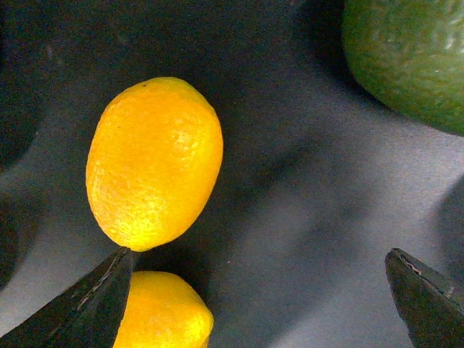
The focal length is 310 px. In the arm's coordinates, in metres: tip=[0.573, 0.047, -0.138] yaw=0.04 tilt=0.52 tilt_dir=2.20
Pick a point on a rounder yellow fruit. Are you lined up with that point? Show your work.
Rounder yellow fruit: pixel (154, 162)
Spot straight below the gripper: (284, 221)
Error right in the picture ~ -0.044 m
Error up in the picture ~ 0.031 m
Picture right, in the arm's axes = (cos(yaw), sin(yaw)) = (cos(0.04), sin(0.04)) = (0.999, 0.040)
Picture up, in the arm's axes = (-sin(yaw), cos(yaw)) = (-0.040, 0.999)
Move = error right * picture right + error up * picture up = -0.044 * (0.999, 0.040) + 0.031 * (-0.040, 0.999) = (-0.045, 0.029) m
Goal = tip + move = (0.573, 0.047) + (-0.045, 0.029) = (0.528, 0.076) m
Distance to move = sqrt((-0.045)**2 + 0.029**2) = 0.054 m
Lined up (within 0.02 m)? 0.054 >= 0.02, so no
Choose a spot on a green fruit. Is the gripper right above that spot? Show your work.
Green fruit: pixel (412, 49)
Spot straight below the gripper: (284, 221)
Error right in the picture ~ 0.044 m
Error up in the picture ~ 0.066 m
Picture right, in the arm's axes = (cos(yaw), sin(yaw)) = (cos(0.04), sin(0.04)) = (0.999, 0.040)
Picture up, in the arm's axes = (-sin(yaw), cos(yaw)) = (-0.040, 0.999)
Move = error right * picture right + error up * picture up = 0.044 * (0.999, 0.040) + 0.066 * (-0.040, 0.999) = (0.041, 0.068) m
Goal = tip + move = (0.573, 0.047) + (0.041, 0.068) = (0.614, 0.115) m
Distance to move = sqrt(0.041**2 + 0.068**2) = 0.079 m
Lined up (within 0.02 m)? 0.079 >= 0.02, so no
